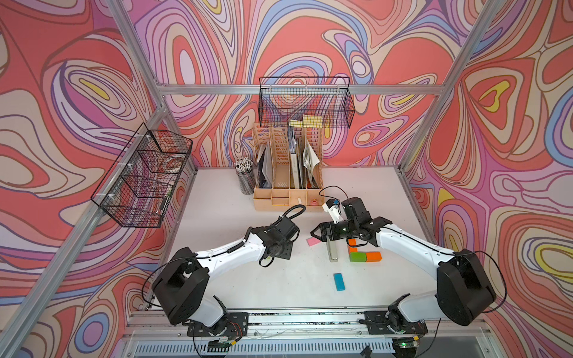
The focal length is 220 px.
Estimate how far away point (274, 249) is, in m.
0.623
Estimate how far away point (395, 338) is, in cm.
74.3
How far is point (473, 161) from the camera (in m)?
0.790
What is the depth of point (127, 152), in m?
0.749
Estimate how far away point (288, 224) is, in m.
0.674
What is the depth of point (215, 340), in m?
0.719
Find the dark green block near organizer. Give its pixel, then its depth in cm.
(357, 257), 91.3 cm
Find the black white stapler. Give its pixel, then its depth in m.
(332, 247), 0.898 m
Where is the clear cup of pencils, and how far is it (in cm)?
(245, 169), 97.7 cm
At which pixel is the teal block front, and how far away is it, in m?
(339, 283), 0.832 m
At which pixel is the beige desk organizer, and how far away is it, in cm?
(290, 159), 88.0 cm
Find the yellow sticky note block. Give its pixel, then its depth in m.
(308, 122), 0.844 m
